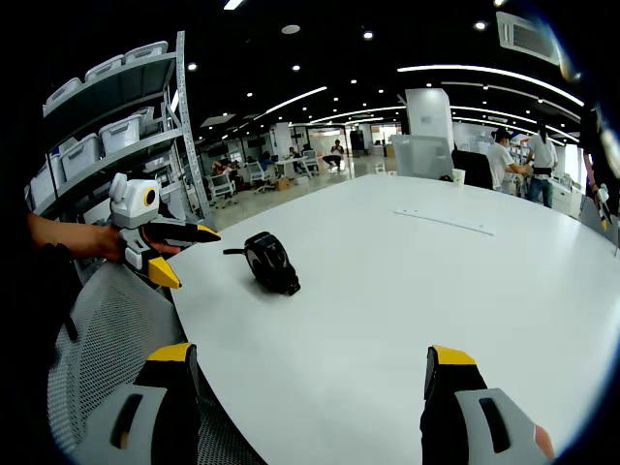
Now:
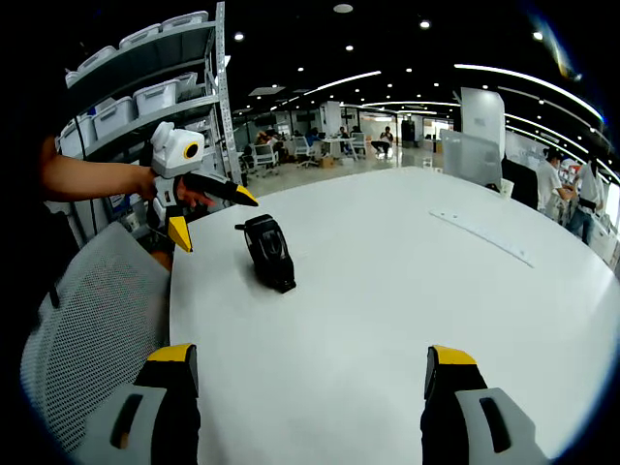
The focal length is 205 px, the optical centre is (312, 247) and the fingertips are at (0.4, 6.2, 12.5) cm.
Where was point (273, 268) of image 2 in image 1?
[279, 275]
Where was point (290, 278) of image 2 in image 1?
[295, 281]
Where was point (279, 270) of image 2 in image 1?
[284, 276]
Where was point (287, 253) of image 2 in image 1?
[288, 261]
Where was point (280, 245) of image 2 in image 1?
[283, 255]
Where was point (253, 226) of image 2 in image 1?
[255, 242]
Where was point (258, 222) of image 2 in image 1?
[258, 239]
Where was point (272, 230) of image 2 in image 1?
[274, 243]
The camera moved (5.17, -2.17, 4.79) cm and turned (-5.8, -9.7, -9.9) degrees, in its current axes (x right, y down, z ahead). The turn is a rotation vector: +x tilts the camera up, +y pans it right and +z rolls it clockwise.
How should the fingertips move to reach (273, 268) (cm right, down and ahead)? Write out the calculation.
Match in image 1: (279, 275)
Lens distortion: small
Corrected for the turn = (279, 275) rotated by (5.8, 9.7, 9.9) degrees = (312, 251)
Disparity in x = 312 - 273 = 39 px
Pixels from centre = 312 - 312 = 0 px
Depth = (focal length * move right - pixels from centre * move ahead) / disparity = (205 * 5.17 - 0 * 4.79) / 39 = (1059.85 - 0) / 39 = 1059.85 / 39 = 27.2 cm
Right of the camera = (x - centre x) * depth / focal length = (273 - 312) * 27.2 / 205 = -5.2 cm
Down from the camera = (y - centre y) * depth / focal length = (268 - 247) * 27.2 / 205 = 2.8 cm
From the fingertips = (right, down, depth) - fingertips = (-5.2, 2.8, 27.2) - (0.4, 6.2, 12.5) = (-5.6, -3.4, 14.7) cm
Is that point where the fingertips would close? no
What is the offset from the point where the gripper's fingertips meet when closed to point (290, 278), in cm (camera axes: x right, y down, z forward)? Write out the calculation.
Match in image 1: (295, 281)
Lens distortion: small
Corrected for the turn = (295, 281) rotated by (5.8, 9.7, 9.9) degrees = (326, 260)
Disparity in x = 326 - 290 = 36 px
Pixels from centre = 326 - 312 = 14 px
Depth = (focal length * move right - pixels from centre * move ahead) / disparity = (205 * 5.17 - 14 * 4.79) / 36 = (1059.85 - 67.06) / 36 = 992.79 / 36 = 27.6 cm
Right of the camera = (x - centre x) * depth / focal length = (290 - 312) * 27.6 / 205 = -3.0 cm
Down from the camera = (y - centre y) * depth / focal length = (278 - 247) * 27.6 / 205 = 4.2 cm
From the fingertips = (right, down, depth) - fingertips = (-3.0, 4.2, 27.6) - (0.4, 6.2, 12.5) = (-3.4, -2.0, 15.1) cm
Is that point where the fingertips would close? no
